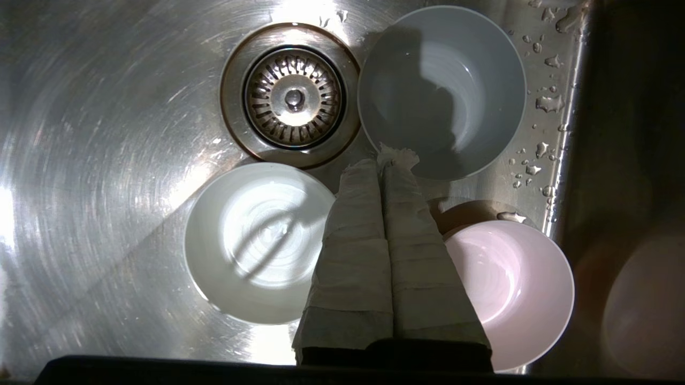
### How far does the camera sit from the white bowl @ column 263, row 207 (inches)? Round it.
About 12 inches from the camera.

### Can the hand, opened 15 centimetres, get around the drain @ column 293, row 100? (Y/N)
Y.

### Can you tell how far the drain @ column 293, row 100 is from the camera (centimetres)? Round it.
29 centimetres from the camera.

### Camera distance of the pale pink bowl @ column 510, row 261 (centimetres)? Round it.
About 33 centimetres.

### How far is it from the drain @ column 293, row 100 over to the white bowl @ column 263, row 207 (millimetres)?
Roughly 94 millimetres.

